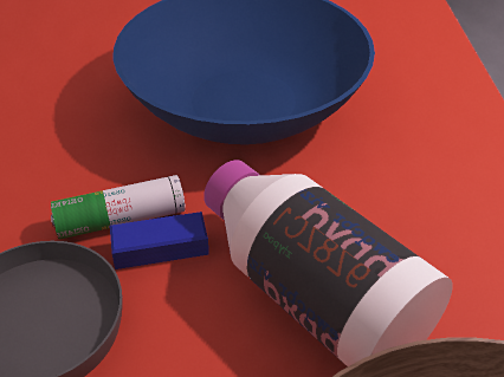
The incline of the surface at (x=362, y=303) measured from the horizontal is 39°.
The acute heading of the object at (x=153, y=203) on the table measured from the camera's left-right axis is 18°.
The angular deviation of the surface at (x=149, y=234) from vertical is 90°.
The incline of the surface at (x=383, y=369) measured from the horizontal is 78°.
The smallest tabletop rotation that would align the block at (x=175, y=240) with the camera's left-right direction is 12°.
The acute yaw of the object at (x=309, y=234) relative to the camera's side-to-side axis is 48°.
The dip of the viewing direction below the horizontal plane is 44°.
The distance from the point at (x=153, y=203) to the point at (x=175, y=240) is 2.9 cm.
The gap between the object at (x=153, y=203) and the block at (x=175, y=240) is 0.5 cm.
